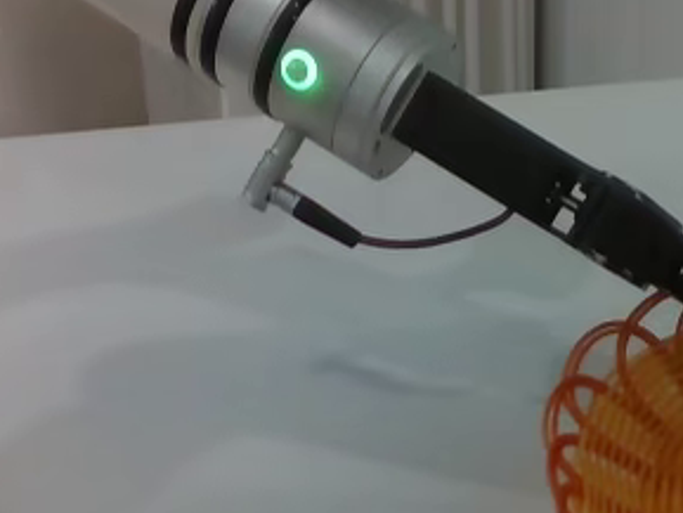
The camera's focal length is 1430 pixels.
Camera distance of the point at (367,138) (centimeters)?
45.9
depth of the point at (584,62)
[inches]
66.2
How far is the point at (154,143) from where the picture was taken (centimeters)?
81.2
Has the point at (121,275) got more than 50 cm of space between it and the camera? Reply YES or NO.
YES
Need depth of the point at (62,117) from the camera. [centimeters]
208.1
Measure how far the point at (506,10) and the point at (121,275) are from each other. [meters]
1.235
